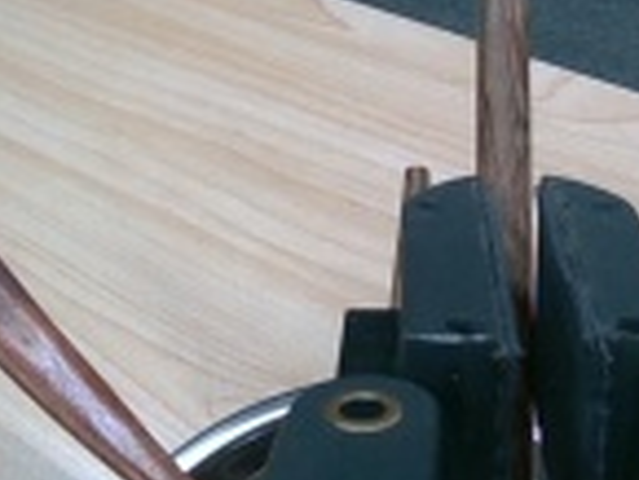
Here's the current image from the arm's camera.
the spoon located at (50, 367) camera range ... 22 centimetres
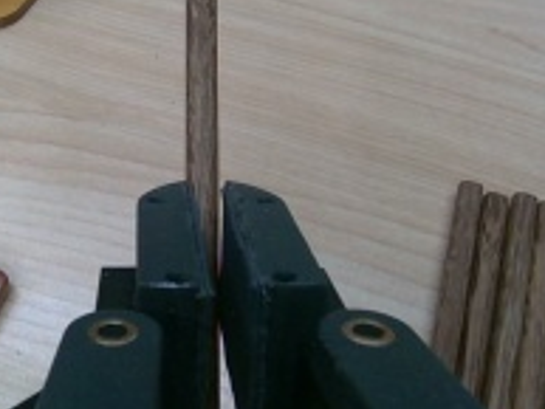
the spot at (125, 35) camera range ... 25 centimetres
